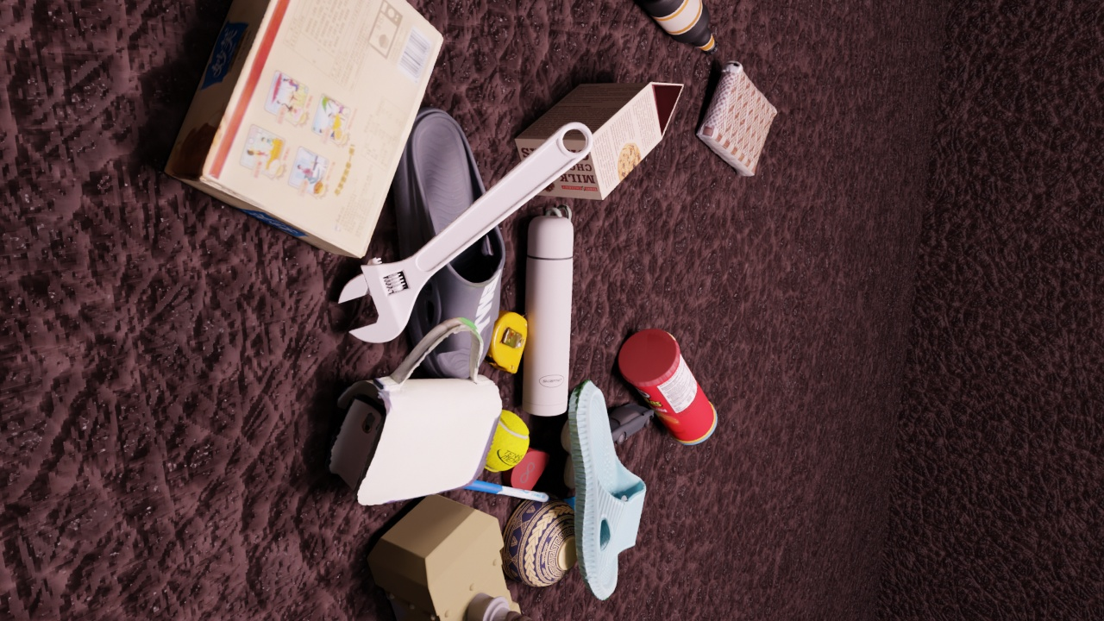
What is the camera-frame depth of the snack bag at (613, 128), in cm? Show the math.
Opposite edges: (541, 195), (675, 84)
Actual size across the view ≈ 19.8 cm
Size in pixels = √((675 − 541)² + (195 − 84)²) = 174 px
Focal length ≈ 790 px
Depth = focal length × actual size ÷ size in pixels = 790 × 19.8 ÷ 174 = 89.9 cm
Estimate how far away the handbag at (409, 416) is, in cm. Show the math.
Opposite edges: (445, 321), (445, 492)
Actual size across the view ≈ 15.7 cm
Size in pixels = 492 − 321 = 171 px
Depth = focal length × actual size ÷ size in pixels = 790 × 15.7 ÷ 171 = 72.5 cm
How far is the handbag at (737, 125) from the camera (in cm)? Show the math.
Opposite edges: (730, 61), (750, 176)
Actual size across the view ≈ 18.3 cm
Size in pixels = √((750 − 730)² + (176 − 61)²) = 117 px
Depth = focal length × actual size ÷ size in pixels = 790 × 18.3 ÷ 117 = 123.6 cm
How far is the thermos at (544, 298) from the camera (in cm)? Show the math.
Opposite edges: (550, 207), (545, 416)
Actual size across the view ≈ 23.7 cm
Size in pixels = √((550 − 545)² + (416 − 207)²) = 209 px
Depth = focal length × actual size ÷ size in pixels = 790 × 23.7 ÷ 209 = 89.6 cm
